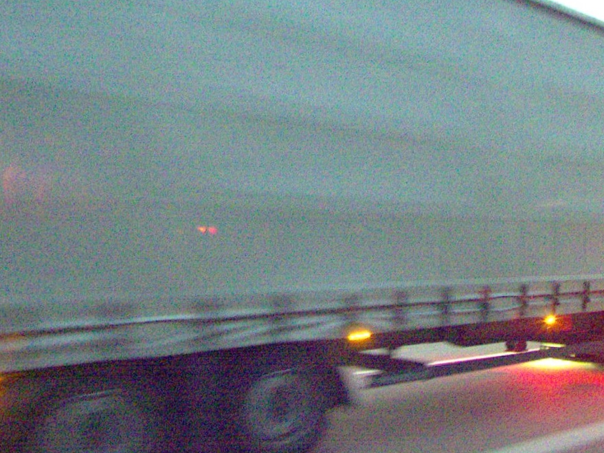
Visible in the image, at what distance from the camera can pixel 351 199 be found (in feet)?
17.0

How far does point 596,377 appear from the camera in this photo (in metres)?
8.03

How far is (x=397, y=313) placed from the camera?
214 inches

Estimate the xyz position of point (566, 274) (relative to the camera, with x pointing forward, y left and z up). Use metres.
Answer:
(6.66, -2.70, -0.47)

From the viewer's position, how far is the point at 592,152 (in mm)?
7074

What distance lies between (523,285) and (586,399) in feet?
5.57

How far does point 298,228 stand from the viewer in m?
4.90

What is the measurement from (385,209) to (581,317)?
12.8ft

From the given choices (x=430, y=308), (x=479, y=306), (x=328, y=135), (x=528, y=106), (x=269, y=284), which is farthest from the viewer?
(x=528, y=106)

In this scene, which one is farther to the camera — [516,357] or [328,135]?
[516,357]

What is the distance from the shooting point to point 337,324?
5.04 metres

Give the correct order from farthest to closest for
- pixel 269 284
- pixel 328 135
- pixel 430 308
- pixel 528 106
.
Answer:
pixel 528 106 > pixel 430 308 > pixel 328 135 > pixel 269 284

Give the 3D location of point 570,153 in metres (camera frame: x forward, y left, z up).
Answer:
(6.77, -2.77, 0.73)

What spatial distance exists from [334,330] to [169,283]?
1.26 meters

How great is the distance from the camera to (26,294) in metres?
3.91

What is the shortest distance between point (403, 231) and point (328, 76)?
1324 millimetres

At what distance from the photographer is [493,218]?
603cm

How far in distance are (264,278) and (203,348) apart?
0.61m

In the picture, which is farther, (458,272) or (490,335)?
(490,335)

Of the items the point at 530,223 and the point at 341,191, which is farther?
the point at 530,223

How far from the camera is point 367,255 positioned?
528 centimetres

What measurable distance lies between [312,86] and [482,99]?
190 centimetres

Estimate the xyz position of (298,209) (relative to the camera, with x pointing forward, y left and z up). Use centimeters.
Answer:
(489, 2, 11)
